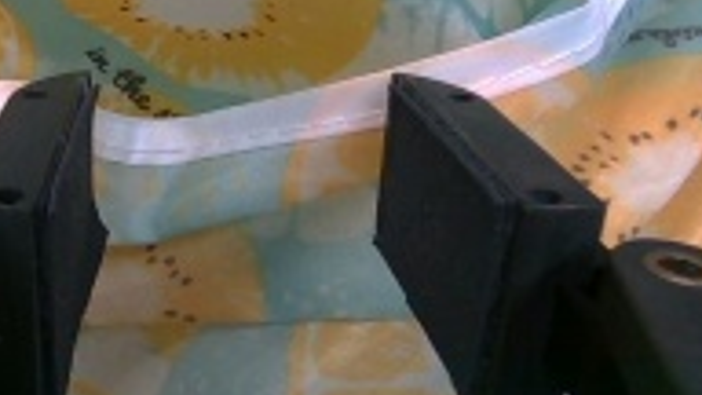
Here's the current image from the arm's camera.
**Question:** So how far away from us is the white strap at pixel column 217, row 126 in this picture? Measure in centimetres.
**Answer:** 11.0 cm

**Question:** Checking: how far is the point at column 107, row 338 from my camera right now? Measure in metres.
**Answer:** 0.108 m

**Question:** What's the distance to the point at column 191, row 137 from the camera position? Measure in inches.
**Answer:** 4.3 in

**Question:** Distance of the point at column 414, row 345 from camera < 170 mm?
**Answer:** yes

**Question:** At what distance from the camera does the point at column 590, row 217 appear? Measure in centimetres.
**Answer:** 8.3 cm

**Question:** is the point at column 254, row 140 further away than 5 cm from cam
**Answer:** yes

